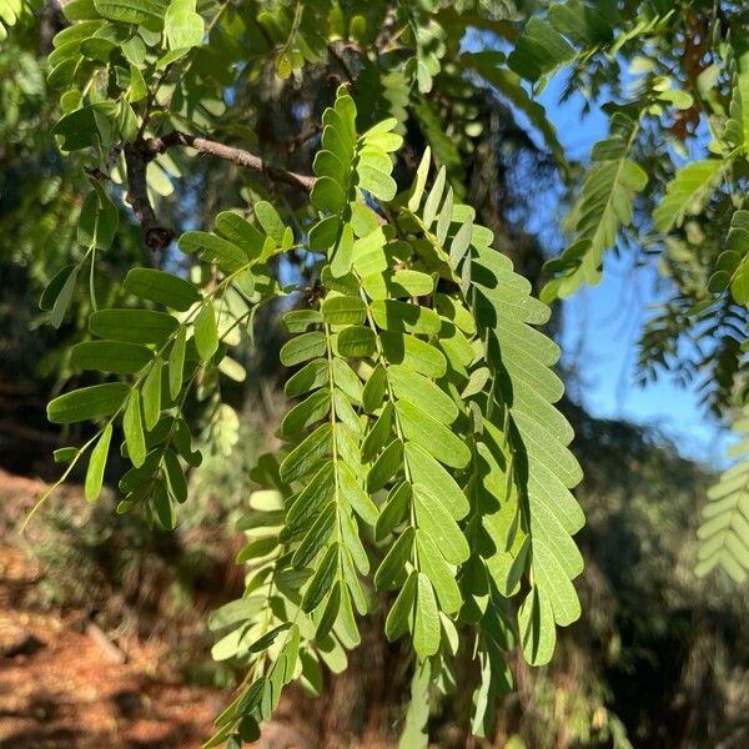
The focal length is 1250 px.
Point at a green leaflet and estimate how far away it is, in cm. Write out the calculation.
Position in the image: (132, 326)
Endpoints: (89, 322), (176, 328)
Size in the image = sqrt((176 - 89)**2 + (328 - 322)**2) = 87 px
Physical size ~ 2.0 cm
Distance from the camera = focal length * physical size / size in the image = 1250 * 2.0 / 87 = 28.7 cm
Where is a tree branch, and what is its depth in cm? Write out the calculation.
Position in the image: (227, 156)
Endpoints: (142, 141), (313, 181)
Size in the image = sqrt((313 - 142)**2 + (181 - 141)**2) = 176 px
Physical size ~ 4.6 cm
Distance from the camera = focal length * physical size / size in the image = 1250 * 4.6 / 176 = 32.7 cm
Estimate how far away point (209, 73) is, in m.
0.38
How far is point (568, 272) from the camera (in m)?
0.36
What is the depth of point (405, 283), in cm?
28.5
